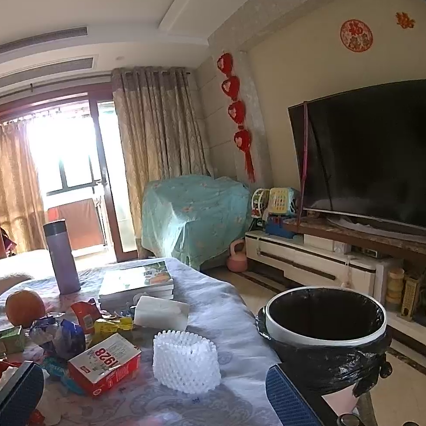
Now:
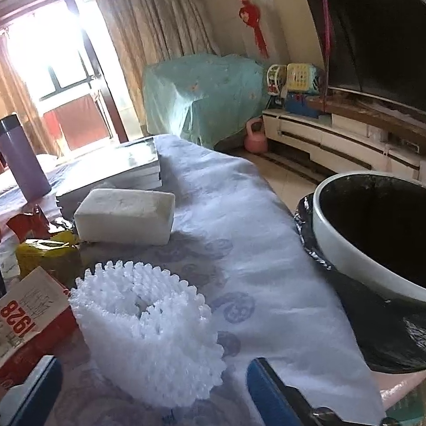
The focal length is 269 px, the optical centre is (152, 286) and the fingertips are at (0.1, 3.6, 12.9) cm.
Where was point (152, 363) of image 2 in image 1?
[190, 372]
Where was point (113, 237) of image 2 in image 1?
[154, 324]
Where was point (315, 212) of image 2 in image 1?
[266, 315]
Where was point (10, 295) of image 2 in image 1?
[100, 345]
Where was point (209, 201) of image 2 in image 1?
[205, 310]
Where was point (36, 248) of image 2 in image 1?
[111, 324]
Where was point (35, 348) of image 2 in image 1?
[115, 374]
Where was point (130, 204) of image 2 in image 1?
[166, 307]
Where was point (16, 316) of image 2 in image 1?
[105, 356]
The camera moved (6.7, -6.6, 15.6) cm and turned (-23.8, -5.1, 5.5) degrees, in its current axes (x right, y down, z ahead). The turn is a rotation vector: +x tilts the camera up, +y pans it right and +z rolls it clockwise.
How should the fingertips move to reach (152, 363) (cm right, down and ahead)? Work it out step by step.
Same point in image 1: (190, 372)
Lens distortion: small
Without the rotation = (190, 372) rotated by (23.8, 5.1, -5.5) degrees = (216, 253)
Parallax in y = 253 - 363 = -110 px
Pixels from centre = 253 - 286 = -33 px
Depth = (focal length * move down - pixels from centre * move ahead) / parallax = (269 * (-6.6) - (-33) * 15.6) / (-110) = (-1775.4 - (-514.8)) / (-110) = -1260.6 / (-110) = 11.5 cm
Right of the camera = (x - centre x) * depth / focal length = (152 - 152) * 11.5 / 269 = 0.0 cm
Down from the camera = (y - centre y) * depth / focal length = (363 - 286) * 11.5 / 269 = 3.3 cm
Offset = (right, down, depth) - fingertips = (0.0, 3.3, 11.5) - (0.1, 3.6, 12.9) = (-0.1, -0.3, -1.4) cm
Would closing now pinch that exact spot? yes
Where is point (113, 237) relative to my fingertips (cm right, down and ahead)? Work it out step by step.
Same point in image 1: (154, 324)
Lens distortion: small
Without the rotation = (154, 324) rotated by (23.8, 5.1, -5.5) degrees = (177, 208)
Parallax in x = 177 - 113 = 64 px
Pixels from centre = 177 - 152 = 25 px
Depth = (focal length * move right - pixels from centre * move ahead) / parallax = (269 * 6.7 - 25 * 15.6) / 64 = (1802.3 - 390) / 64 = 1412.3 / 64 = 22.1 cm
Right of the camera = (x - centre x) * depth / focal length = (113 - 152) * 22.1 / 269 = -3.2 cm
Down from the camera = (y - centre y) * depth / focal length = (237 - 286) * 22.1 / 269 = -4.0 cm
Offset = (right, down, depth) - fingertips = (-3.2, -4.0, 22.1) - (0.1, 3.6, 12.9) = (-3.3, -7.6, 9.2) cm
Would closing now pinch that exact spot? no
